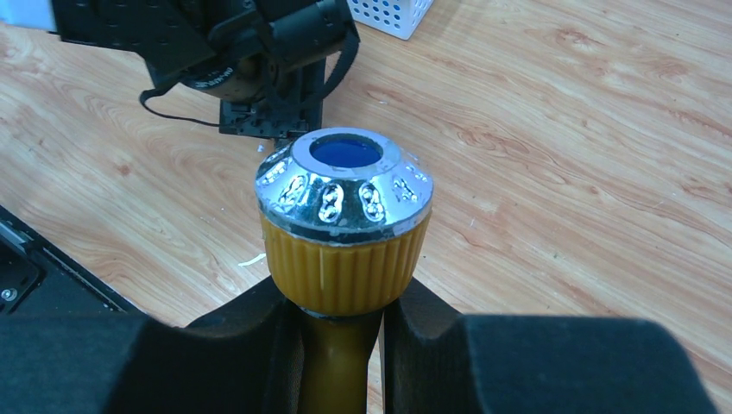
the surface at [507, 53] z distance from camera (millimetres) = 468
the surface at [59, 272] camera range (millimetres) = 424
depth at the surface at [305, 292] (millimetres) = 79
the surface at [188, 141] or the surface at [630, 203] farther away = surface at [188, 141]
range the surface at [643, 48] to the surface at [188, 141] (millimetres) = 579
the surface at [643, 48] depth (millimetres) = 456
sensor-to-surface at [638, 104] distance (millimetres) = 434
